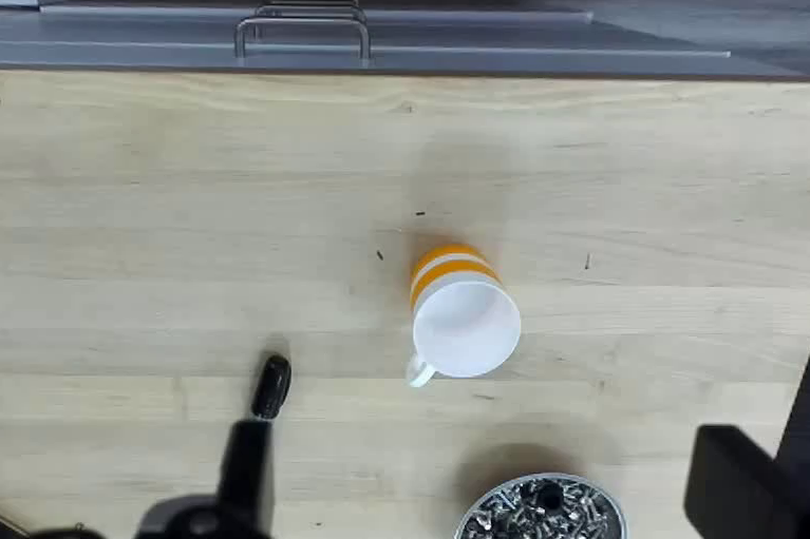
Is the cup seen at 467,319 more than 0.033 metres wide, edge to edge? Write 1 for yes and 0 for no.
1
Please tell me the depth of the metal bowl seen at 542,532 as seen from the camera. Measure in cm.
68.4 centimetres.
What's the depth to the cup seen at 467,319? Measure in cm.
52.7 centimetres.
